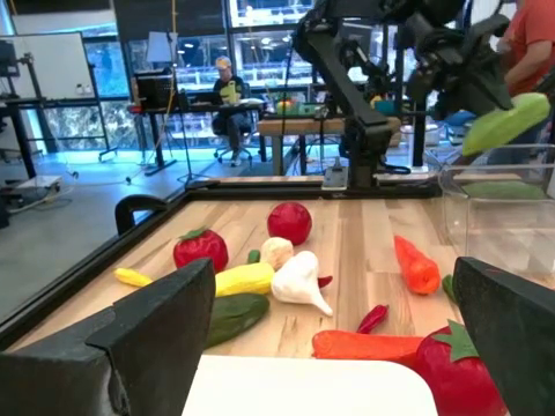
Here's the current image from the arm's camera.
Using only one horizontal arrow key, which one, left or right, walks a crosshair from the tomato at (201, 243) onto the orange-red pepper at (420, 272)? Right.
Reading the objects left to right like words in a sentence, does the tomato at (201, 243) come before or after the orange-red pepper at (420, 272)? Before.
